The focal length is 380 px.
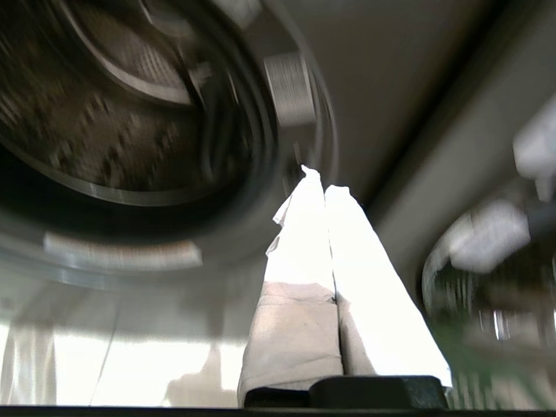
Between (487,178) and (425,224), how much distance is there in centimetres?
9.7

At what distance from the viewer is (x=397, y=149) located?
41.9 centimetres

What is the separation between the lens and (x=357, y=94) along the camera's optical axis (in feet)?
1.165

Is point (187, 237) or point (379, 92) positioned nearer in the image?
point (379, 92)

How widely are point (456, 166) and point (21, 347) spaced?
88.9 centimetres

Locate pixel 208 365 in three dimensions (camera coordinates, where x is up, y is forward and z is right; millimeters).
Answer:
(-349, 843, -153)

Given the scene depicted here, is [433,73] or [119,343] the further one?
[119,343]

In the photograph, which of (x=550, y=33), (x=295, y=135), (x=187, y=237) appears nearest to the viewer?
(x=550, y=33)

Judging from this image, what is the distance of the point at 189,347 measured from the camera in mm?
861

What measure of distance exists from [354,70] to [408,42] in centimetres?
4.9

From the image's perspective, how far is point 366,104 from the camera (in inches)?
14.45

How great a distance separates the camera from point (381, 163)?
43.5 cm

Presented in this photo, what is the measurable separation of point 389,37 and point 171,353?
779mm

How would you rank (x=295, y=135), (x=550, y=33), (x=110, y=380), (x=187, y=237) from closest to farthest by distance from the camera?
1. (x=550, y=33)
2. (x=295, y=135)
3. (x=187, y=237)
4. (x=110, y=380)

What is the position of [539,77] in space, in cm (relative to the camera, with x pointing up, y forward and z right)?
(10.6, 30.0, 21.2)

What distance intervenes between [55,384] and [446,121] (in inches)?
33.62

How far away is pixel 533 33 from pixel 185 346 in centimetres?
83.6

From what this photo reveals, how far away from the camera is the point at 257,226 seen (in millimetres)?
519

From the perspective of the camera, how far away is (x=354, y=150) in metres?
0.418

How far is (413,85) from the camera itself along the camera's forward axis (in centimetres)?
35.3

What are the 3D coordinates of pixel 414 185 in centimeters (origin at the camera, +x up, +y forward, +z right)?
(2.6, 42.7, 15.6)

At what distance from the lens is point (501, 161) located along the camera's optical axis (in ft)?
1.233
